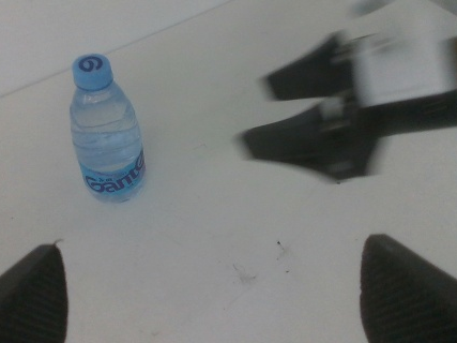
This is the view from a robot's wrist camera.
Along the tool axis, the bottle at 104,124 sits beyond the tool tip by 31 centimeters.
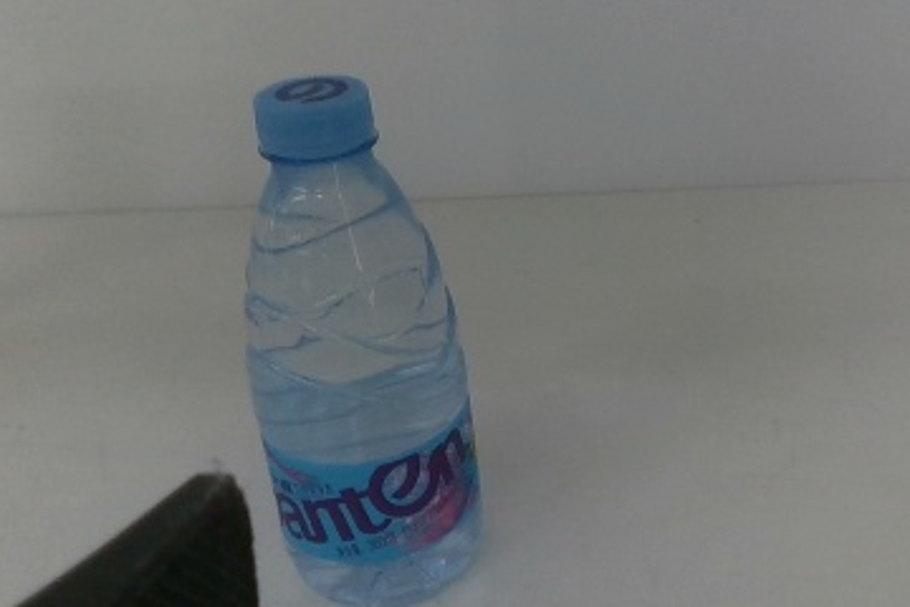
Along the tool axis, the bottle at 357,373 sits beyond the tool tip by 19 centimeters.
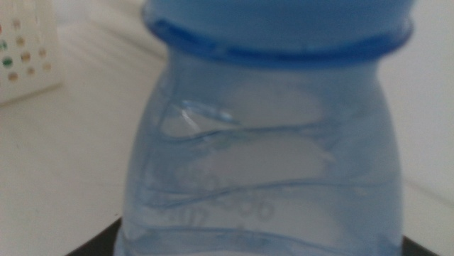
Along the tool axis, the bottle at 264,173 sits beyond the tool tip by 14 centimeters.
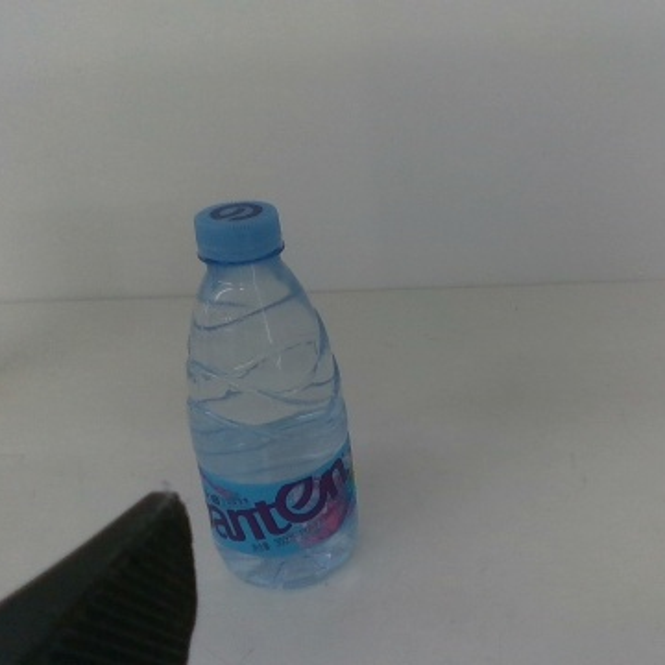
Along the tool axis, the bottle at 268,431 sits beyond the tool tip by 19 centimeters.
